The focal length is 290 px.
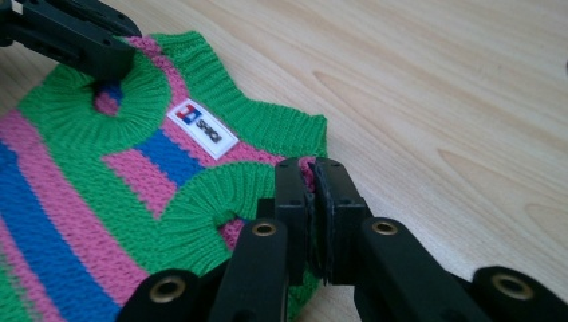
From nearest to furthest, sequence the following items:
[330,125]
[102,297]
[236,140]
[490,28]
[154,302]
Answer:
[154,302]
[102,297]
[236,140]
[330,125]
[490,28]

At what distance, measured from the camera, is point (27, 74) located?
17.6 cm

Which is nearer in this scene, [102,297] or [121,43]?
[102,297]

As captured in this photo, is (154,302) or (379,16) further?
(379,16)

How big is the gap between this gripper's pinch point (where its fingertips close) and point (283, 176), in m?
0.026

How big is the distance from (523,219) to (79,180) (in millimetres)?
175

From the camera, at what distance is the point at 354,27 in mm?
183

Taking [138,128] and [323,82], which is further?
[323,82]

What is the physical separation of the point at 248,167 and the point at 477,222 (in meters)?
0.095

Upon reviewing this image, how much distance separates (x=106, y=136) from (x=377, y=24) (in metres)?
0.165

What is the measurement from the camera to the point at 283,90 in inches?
6.28

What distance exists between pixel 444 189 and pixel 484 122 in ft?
0.148

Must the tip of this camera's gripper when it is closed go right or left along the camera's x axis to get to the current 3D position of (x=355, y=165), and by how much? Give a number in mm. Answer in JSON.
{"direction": "right", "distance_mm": 24}

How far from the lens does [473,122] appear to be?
142 mm

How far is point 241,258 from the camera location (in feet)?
0.191

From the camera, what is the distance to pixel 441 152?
13.5 centimetres

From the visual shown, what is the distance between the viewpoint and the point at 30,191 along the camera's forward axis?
105 millimetres

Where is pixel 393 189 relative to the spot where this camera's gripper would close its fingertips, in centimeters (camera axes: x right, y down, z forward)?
(3.9, 0.6, 1.4)

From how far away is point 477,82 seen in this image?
154 millimetres

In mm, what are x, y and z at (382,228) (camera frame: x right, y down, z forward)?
(24, 16, 69)

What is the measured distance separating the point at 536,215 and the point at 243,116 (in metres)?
0.130

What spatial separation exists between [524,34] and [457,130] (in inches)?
3.48

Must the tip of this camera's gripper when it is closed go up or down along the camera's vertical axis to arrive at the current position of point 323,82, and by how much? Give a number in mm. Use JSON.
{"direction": "up", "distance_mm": 50}

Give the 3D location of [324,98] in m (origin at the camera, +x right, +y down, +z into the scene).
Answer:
(0.022, -0.033, 0.155)

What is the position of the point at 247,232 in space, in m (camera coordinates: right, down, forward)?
(-0.008, 0.016, 0.066)

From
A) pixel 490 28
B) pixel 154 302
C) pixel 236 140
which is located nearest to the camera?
pixel 154 302

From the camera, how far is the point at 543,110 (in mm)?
143
